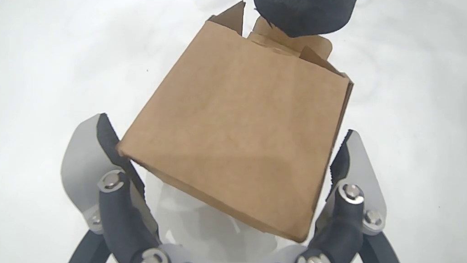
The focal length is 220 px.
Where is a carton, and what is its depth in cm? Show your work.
Pixel: (235, 133)
Endpoints: (169, 71), (325, 171)
Size in the image = √((325 - 169)² + (171 - 71)²) = 185 px
Real size ≈ 8.1 cm
Depth = focal length × real size / size in the image = 220 × 8.1 / 185 = 9.6 cm
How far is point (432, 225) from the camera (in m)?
0.158
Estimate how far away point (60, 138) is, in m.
0.166
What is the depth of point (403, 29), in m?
0.244
